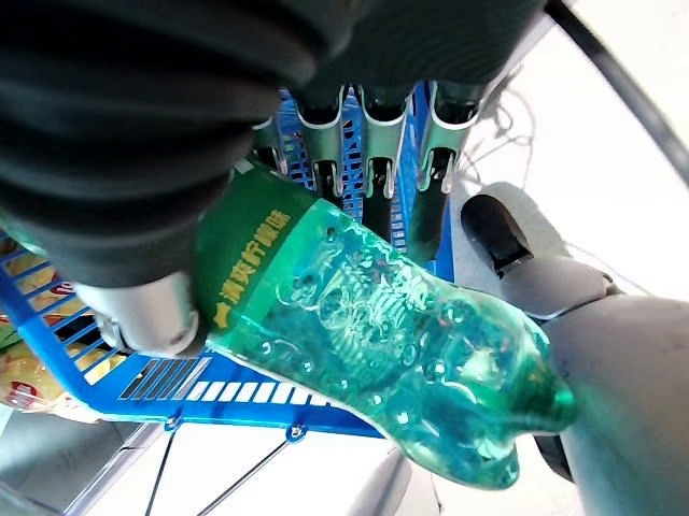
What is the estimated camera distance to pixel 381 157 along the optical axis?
5.21 inches

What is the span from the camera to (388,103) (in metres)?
0.109

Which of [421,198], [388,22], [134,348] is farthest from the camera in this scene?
[421,198]

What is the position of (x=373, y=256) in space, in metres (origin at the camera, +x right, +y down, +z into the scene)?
(0.013, -0.005, 0.102)

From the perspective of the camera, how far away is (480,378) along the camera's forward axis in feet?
0.313

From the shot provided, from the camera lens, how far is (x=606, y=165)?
53.5 cm

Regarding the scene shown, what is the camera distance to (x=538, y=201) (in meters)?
0.592

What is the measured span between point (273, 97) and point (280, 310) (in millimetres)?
56

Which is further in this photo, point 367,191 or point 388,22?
point 367,191

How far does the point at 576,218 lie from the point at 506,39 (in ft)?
2.086

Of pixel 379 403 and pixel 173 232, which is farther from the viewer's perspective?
pixel 379 403

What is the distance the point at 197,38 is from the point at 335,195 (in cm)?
10.9

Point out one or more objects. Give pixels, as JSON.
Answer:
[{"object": "green bottle", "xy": [377, 324]}, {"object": "blue basket", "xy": [206, 387]}]

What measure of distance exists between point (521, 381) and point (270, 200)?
8.8 centimetres

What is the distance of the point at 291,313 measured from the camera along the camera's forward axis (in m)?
0.097

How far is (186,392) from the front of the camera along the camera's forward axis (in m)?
0.365

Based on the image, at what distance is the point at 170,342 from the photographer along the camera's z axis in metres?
0.093

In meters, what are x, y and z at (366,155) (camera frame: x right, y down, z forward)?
(0.015, -0.047, 0.133)
